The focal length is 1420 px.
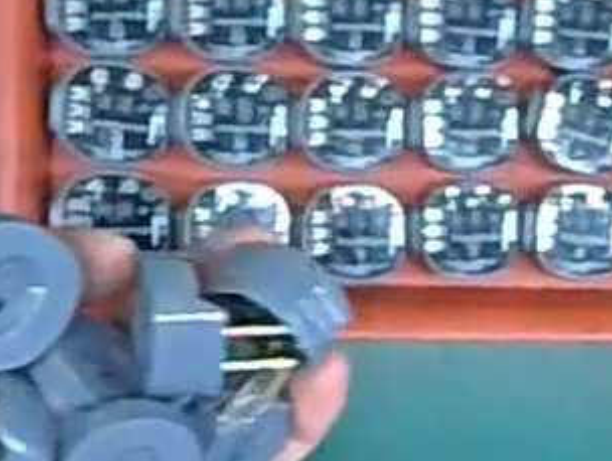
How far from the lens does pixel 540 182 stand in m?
0.368

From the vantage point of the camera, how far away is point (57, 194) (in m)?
0.353

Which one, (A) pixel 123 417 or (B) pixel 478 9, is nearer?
(A) pixel 123 417

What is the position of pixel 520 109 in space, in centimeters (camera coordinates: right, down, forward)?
(5.5, -3.1, 36.5)

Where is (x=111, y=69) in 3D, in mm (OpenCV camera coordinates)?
(-47, -39, 353)

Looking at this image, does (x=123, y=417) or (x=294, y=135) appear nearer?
(x=123, y=417)

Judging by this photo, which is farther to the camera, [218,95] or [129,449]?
[218,95]

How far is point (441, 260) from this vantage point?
365 millimetres

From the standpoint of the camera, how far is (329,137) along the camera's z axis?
1.182ft

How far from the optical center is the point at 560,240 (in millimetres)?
369

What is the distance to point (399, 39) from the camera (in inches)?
14.23

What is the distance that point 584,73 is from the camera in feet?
1.205

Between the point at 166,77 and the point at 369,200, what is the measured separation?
0.059 meters

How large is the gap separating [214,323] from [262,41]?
115 millimetres

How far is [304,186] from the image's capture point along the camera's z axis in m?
0.360

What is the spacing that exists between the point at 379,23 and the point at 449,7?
19 mm

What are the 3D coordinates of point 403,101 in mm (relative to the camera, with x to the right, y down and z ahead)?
(25, -32, 361)

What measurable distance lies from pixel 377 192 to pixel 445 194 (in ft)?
0.058

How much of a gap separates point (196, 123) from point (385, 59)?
50 mm

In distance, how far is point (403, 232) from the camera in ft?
1.190
